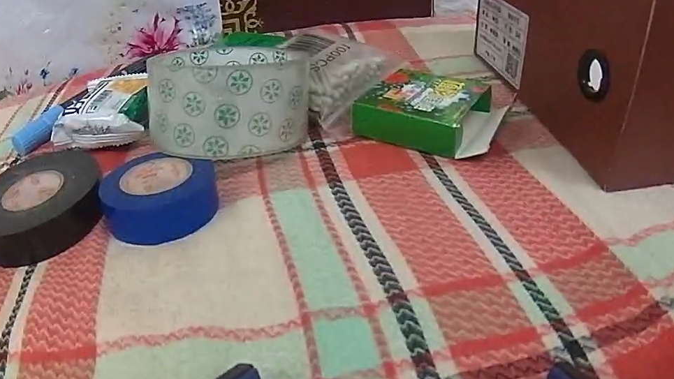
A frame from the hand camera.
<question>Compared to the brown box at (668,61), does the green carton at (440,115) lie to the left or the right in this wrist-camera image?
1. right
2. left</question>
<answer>2.</answer>
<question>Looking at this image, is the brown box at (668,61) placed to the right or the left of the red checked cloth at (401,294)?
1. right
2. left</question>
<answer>1.</answer>
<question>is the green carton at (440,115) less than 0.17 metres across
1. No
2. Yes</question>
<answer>2.</answer>
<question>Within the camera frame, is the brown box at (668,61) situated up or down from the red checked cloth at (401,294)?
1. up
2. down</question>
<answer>1.</answer>
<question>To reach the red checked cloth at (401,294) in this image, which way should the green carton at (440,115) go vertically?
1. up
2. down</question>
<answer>2.</answer>
